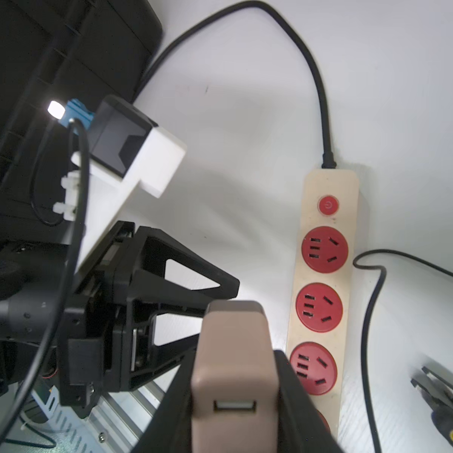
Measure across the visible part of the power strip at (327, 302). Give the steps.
Actual size ≈ 4.6 cm
Edges: (291, 299), (348, 304)
Size in the image = sqrt((348 - 291)^2 + (304 - 299)^2) = 57 px
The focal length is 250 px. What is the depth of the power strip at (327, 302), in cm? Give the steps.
Depth = focal length * actual size / size in the image = 250 * 4.6 / 57 = 20.2 cm
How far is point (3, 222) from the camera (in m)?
0.288
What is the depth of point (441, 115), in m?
0.229
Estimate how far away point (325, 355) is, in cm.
20.8
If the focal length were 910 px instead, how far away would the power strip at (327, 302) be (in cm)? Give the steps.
Depth = focal length * actual size / size in the image = 910 * 4.6 / 57 = 73.4 cm
